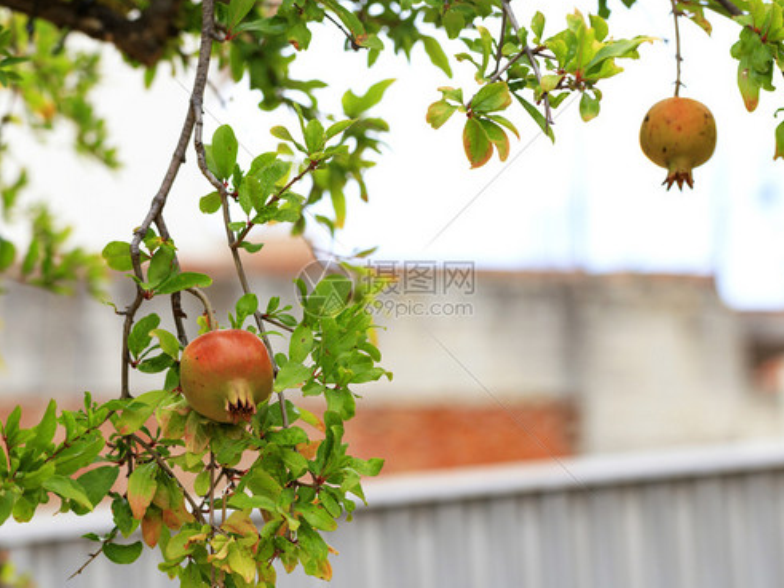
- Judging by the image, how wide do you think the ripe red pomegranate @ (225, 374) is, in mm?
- 75 millimeters
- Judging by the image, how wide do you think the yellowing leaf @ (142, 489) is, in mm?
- 24 millimeters
